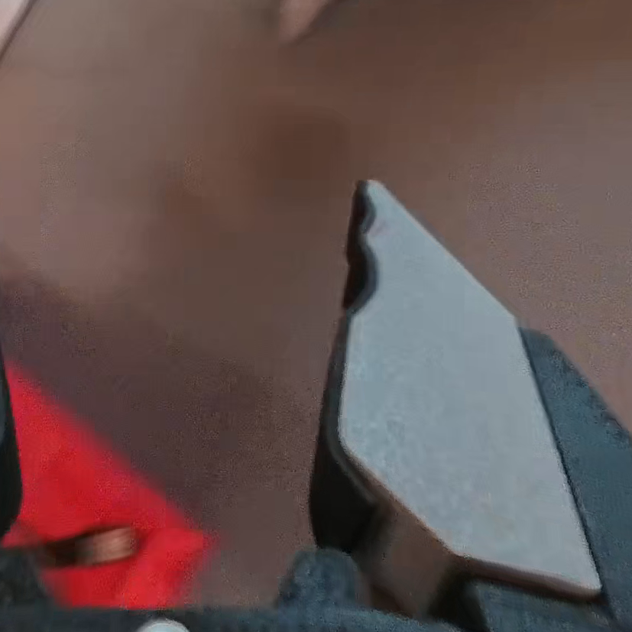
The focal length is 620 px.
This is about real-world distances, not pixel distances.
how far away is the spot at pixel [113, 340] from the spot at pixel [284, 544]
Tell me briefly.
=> That's roughly 5.2 inches.
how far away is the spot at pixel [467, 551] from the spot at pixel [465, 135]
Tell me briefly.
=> That's roughly 11.3 inches.
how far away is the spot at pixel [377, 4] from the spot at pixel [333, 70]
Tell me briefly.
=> That's roughly 2.0 inches.
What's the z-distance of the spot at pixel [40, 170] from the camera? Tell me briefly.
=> Estimated at 14.5 inches.
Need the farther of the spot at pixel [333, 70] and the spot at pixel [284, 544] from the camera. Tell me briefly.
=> The spot at pixel [333, 70] is the farther one.
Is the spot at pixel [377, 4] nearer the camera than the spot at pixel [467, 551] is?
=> No.
